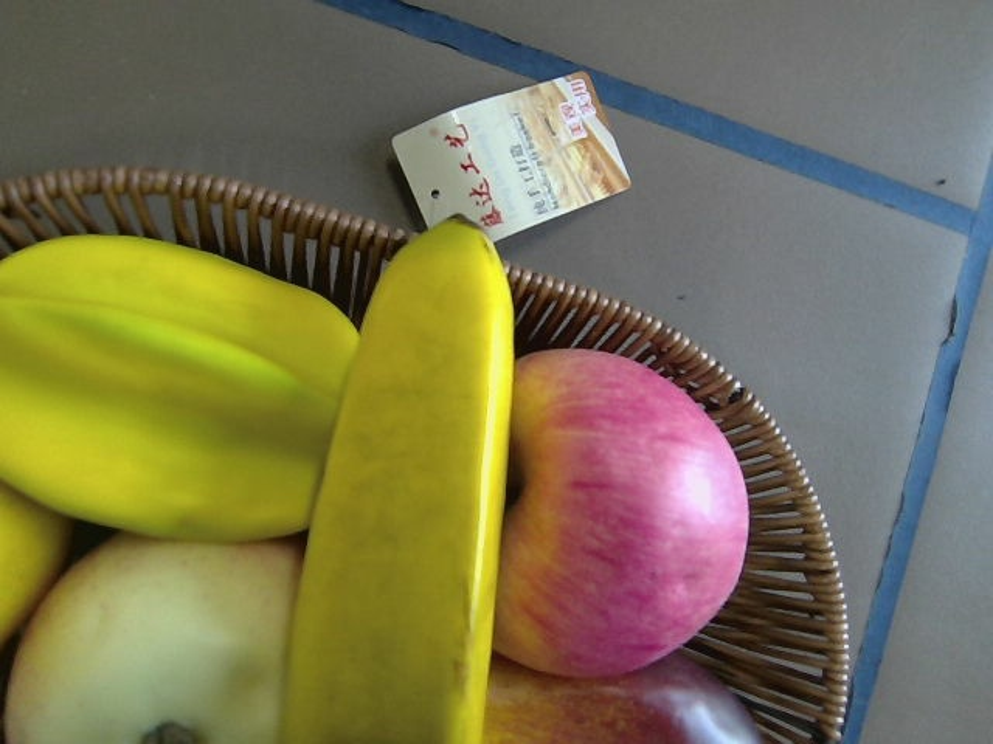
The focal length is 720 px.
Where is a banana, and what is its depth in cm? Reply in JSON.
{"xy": [391, 634], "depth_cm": 13.6}
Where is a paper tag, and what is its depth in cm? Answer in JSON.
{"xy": [518, 158], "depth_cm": 23.2}
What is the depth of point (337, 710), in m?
0.136
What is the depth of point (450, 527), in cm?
13.9
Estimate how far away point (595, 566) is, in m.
0.157
